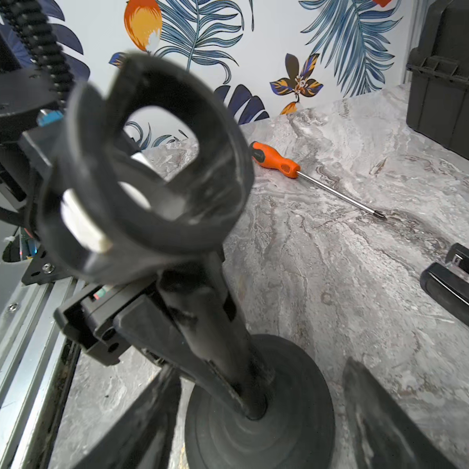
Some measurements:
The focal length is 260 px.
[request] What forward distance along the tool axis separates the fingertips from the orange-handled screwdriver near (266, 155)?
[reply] I'd say 0.388m.
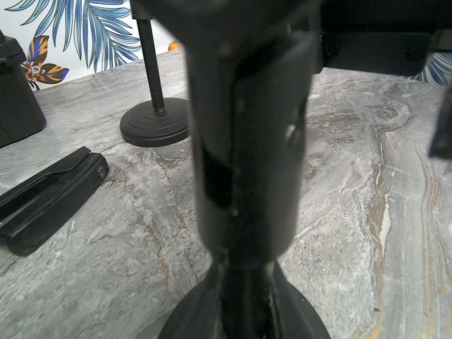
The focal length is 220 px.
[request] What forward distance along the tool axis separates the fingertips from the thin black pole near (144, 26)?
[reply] I'd say 0.238m.
